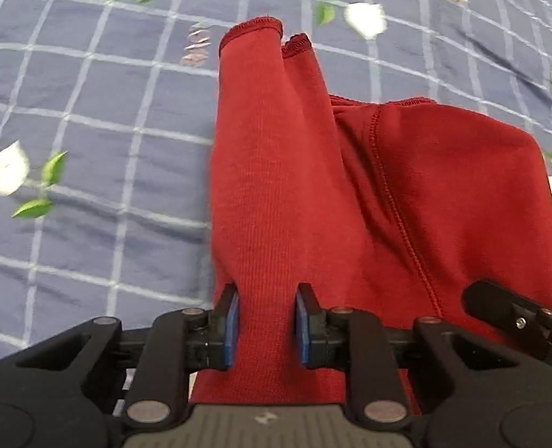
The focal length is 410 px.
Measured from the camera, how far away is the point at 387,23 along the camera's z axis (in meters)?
0.391

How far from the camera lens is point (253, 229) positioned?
15.3cm

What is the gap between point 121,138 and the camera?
12.45 inches

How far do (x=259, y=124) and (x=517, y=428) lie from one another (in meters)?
0.147

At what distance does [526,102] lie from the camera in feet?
1.342

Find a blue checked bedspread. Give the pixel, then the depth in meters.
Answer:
(47, 49), 0.321 meters

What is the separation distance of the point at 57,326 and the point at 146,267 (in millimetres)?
88

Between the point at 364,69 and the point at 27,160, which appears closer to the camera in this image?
the point at 27,160

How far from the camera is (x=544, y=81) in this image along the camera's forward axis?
0.423 metres

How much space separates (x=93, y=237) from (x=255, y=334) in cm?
20.6

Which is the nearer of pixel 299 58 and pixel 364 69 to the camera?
pixel 299 58

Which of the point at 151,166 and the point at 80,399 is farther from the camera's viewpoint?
the point at 151,166

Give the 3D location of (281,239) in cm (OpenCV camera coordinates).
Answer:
(0.2, 0.6, 15.2)

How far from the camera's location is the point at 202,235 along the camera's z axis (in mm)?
314

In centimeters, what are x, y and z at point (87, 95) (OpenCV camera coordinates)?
(-16.9, -11.4, 32.0)

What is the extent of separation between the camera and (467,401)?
6.1cm

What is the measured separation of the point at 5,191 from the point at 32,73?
12.2 cm

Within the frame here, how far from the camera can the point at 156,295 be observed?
0.973 feet

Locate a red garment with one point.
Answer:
(280,169)
